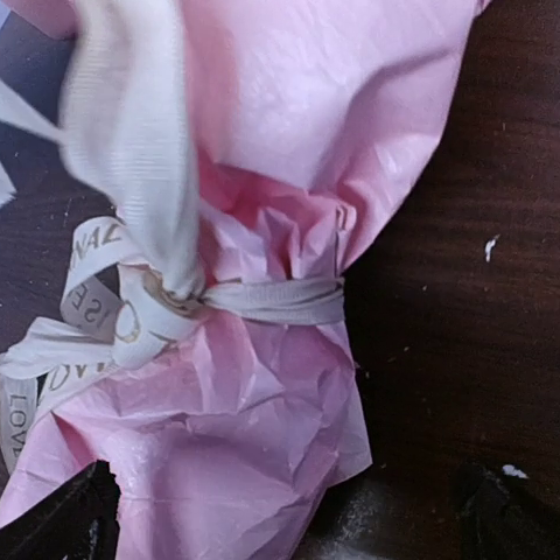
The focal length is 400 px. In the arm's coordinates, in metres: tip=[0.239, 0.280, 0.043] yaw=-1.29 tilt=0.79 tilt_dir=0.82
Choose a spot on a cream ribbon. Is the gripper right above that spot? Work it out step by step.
Cream ribbon: pixel (169, 300)
Where the gripper would land: (286, 489)
Error right in the picture ≈ -0.022 m
Error up in the picture ≈ 0.050 m
Picture right, in the arm's axes = (cos(yaw), sin(yaw)) = (cos(-1.29), sin(-1.29)) = (0.277, -0.961)
Picture up, in the arm's axes = (-sin(yaw), cos(yaw)) = (0.961, 0.277)
Move = error right × picture right + error up × picture up = -0.022 × (0.277, -0.961) + 0.050 × (0.961, 0.277) = (0.042, 0.035) m
Target = tip + move = (0.239, 0.280) + (0.042, 0.035) = (0.281, 0.315) m
Length of the move = √(0.042² + 0.035²) = 0.055 m
Lined up (within 0.02 m)? 0.055 ≥ 0.02, so no
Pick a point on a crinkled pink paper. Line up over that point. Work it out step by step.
Crinkled pink paper: pixel (293, 216)
Where the gripper would land: (286, 489)
Error right in the picture ≈ 0.009 m
Error up in the picture ≈ 0.068 m
Picture right, in the arm's axes = (cos(yaw), sin(yaw)) = (cos(-1.29), sin(-1.29)) = (0.277, -0.961)
Picture up, in the arm's axes = (-sin(yaw), cos(yaw)) = (0.961, 0.277)
Move = error right × picture right + error up × picture up = 0.009 × (0.277, -0.961) + 0.068 × (0.961, 0.277) = (0.068, 0.010) m
Target = tip + move = (0.239, 0.280) + (0.068, 0.010) = (0.307, 0.290) m
Length of the move = √(0.068² + 0.010²) = 0.069 m
Lined up before the move (within 0.02 m)? 0.069 ≥ 0.02, so no
